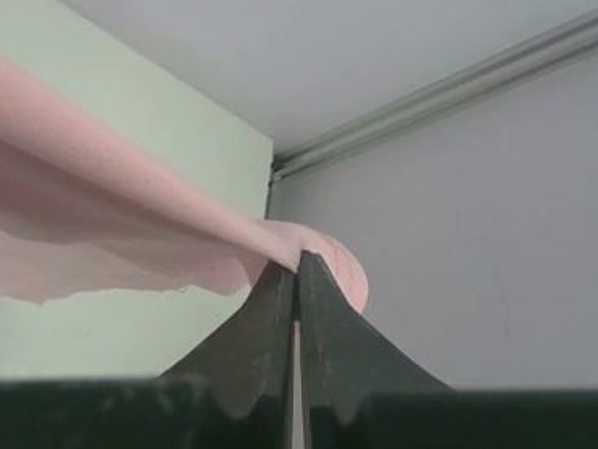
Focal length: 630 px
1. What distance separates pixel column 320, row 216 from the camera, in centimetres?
Approximately 81.1 centimetres
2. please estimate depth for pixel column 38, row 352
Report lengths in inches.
Approximately 21.8 inches
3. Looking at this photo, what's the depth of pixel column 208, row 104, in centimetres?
Approximately 78.4 centimetres
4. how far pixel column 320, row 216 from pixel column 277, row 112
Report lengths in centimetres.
Approximately 14.3 centimetres
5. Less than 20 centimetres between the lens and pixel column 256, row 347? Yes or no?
Yes
